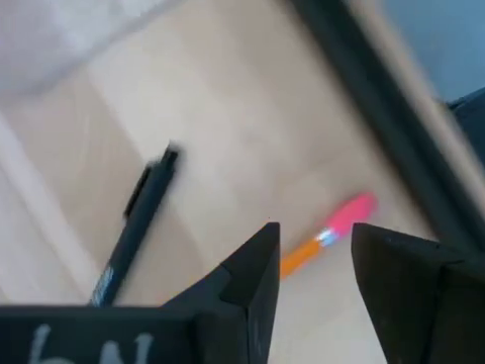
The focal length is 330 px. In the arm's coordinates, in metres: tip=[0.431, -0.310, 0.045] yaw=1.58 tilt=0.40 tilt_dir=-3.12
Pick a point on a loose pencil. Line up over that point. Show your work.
Loose pencil: at (325, 235)
Going straight down, the gripper lands at: (309, 223)
Error right in the picture ≈ 0.008 m
Error up in the picture ≈ -0.005 m
Picture right, in the arm's axes = (cos(yaw), sin(yaw)) = (cos(1.58), sin(1.58)) = (-0.009, 1.000)
Picture up, in the arm's axes = (-sin(yaw), cos(yaw)) = (-1.000, -0.009)
Move = error right * picture right + error up * picture up = 0.008 * (-0.009, 1.000) + (-0.005) * (-1.000, -0.009) = (0.005, 0.008) m
Goal = tip + move = (0.431, -0.310) + (0.005, 0.008) = (0.436, -0.302) m
Distance to move = sqrt(0.005^2 + 0.008^2) = 0.009 m
Lined up already (within 0.02 m)? 0.009 < 0.02, so yes
